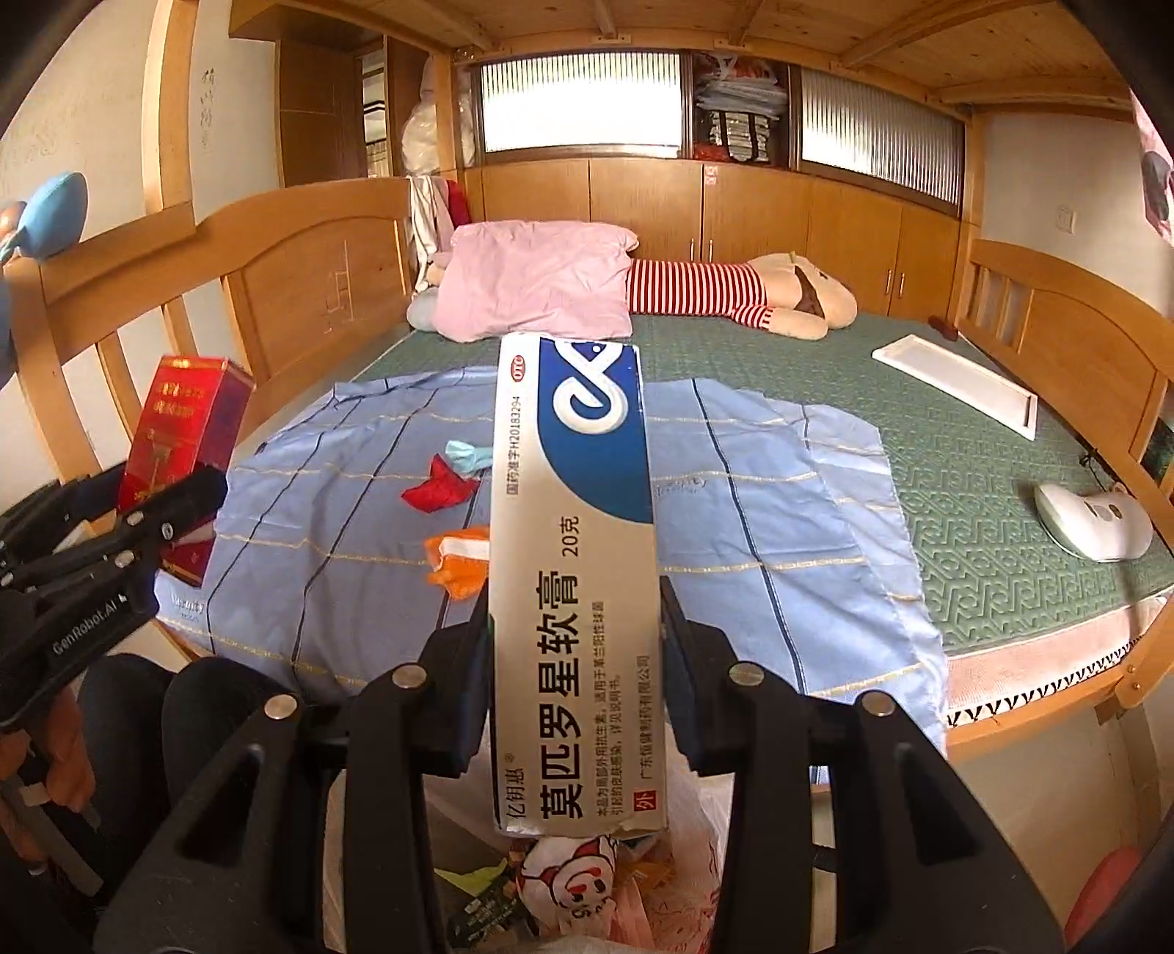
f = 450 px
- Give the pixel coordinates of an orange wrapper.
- (459, 561)
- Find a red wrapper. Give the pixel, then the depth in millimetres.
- (439, 489), 541 mm
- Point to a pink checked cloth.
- Not in frame.
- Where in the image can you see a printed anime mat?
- No printed anime mat visible.
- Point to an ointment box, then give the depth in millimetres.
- (577, 587), 109 mm
